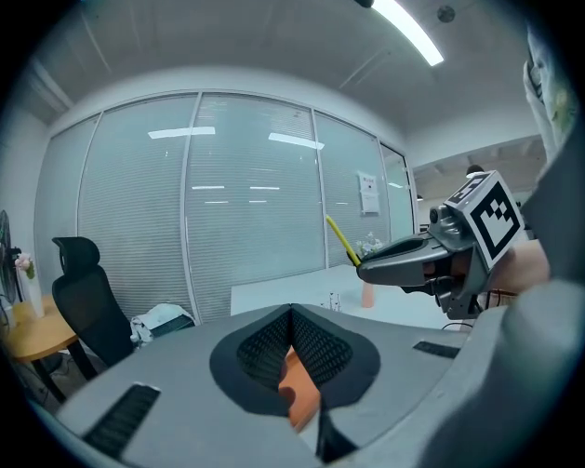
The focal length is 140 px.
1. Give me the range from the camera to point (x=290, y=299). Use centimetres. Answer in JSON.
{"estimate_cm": 71.2}
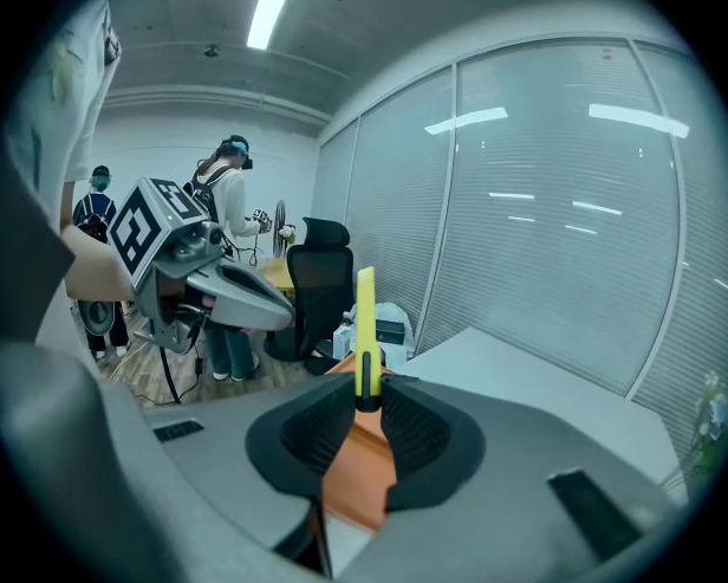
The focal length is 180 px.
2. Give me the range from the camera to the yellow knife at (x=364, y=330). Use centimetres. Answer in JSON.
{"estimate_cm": 12.1}
